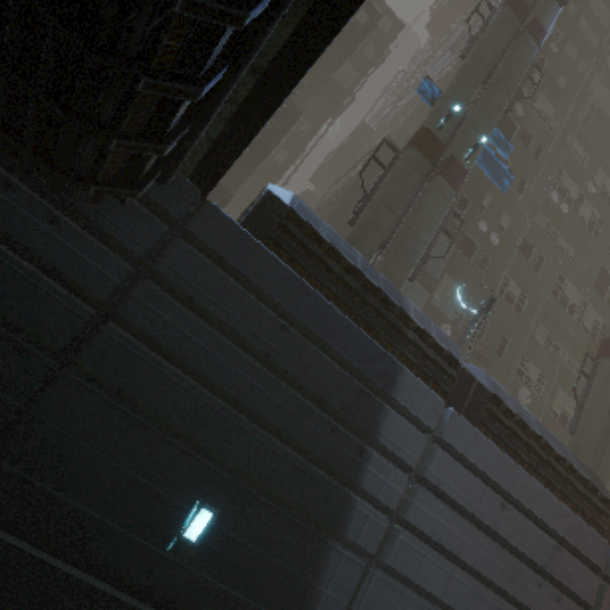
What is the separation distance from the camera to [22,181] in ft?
35.0

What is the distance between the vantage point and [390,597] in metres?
11.1

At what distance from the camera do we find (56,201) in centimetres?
1064

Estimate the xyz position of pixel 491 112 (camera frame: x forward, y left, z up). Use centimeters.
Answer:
(2316, -676, 677)

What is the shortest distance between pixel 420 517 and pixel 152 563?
488 centimetres

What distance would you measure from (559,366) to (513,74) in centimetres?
1402

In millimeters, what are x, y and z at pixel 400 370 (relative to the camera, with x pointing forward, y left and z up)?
(12469, -1912, -1316)

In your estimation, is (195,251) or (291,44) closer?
(291,44)

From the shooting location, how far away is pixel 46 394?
386 inches

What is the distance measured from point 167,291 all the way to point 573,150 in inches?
1300

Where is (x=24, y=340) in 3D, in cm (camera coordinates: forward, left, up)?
(993, 379, -60)

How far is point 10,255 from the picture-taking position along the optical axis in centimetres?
1003

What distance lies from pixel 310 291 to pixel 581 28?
3807cm

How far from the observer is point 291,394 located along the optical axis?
11240mm

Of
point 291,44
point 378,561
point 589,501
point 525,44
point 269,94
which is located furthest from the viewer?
point 525,44

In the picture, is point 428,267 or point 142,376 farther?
point 428,267

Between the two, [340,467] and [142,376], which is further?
[340,467]

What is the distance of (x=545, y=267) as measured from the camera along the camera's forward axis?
3283cm

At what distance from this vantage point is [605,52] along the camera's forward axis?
1639 inches

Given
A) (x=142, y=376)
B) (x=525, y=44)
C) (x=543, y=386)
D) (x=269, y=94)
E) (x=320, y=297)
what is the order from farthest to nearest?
(x=543, y=386), (x=525, y=44), (x=320, y=297), (x=142, y=376), (x=269, y=94)

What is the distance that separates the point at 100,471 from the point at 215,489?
5.58 ft

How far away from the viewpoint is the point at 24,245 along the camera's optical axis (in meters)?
10.2

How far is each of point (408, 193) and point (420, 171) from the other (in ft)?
3.37
